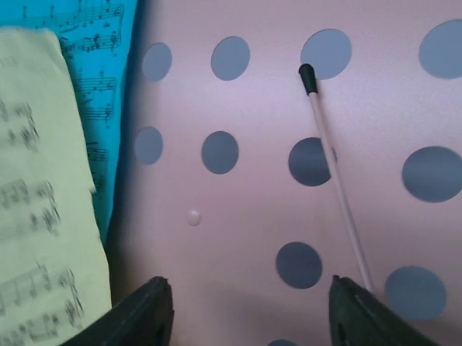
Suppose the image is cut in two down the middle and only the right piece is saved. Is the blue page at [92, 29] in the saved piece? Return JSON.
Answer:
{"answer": "no"}
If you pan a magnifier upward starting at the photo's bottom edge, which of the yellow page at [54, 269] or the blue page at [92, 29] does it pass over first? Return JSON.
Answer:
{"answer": "the yellow page"}
